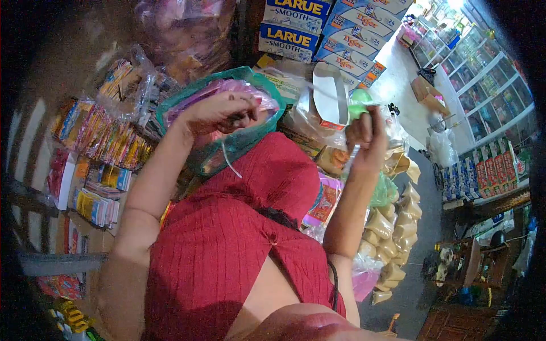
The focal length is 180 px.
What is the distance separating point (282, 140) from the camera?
540mm

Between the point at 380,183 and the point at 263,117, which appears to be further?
the point at 380,183

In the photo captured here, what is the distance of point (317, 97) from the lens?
1.865 ft

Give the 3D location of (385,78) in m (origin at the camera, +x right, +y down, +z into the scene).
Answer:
(1.358, -1.192, 1.595)

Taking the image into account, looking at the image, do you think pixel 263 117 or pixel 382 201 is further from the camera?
pixel 382 201

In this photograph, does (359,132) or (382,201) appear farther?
(382,201)

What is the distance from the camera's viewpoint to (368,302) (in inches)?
32.19

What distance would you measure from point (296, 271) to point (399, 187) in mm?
1265

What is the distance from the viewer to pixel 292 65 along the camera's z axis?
629mm

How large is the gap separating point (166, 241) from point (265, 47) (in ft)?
2.509

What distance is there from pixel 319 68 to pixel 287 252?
685 millimetres

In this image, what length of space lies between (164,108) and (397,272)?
138.4 centimetres

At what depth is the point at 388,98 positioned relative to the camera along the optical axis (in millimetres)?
1523

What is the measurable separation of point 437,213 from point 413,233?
74.7cm

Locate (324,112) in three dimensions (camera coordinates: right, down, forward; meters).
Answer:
(0.164, -0.210, 0.544)

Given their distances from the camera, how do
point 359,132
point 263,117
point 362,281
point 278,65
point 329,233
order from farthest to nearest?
1. point 362,281
2. point 278,65
3. point 263,117
4. point 329,233
5. point 359,132

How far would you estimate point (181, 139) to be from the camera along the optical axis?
252 millimetres

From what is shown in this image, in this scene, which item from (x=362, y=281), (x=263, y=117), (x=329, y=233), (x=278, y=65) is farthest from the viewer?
(x=362, y=281)

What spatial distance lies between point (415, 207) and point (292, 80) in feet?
3.463

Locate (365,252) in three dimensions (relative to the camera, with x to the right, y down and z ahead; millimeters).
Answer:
(515, 434, 830)

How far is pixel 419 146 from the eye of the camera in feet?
4.782

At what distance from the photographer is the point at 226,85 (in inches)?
15.68

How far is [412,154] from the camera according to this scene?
54.01 inches
